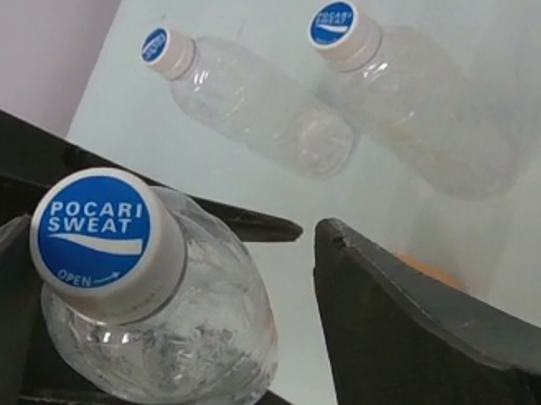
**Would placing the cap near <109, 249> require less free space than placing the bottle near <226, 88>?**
Yes

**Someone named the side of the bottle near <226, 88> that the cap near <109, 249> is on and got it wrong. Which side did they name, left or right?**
Right

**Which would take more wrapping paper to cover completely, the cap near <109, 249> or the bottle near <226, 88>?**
The bottle

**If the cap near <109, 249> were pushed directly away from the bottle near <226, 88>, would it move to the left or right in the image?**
Left

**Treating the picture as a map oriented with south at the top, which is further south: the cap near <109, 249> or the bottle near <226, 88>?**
The bottle

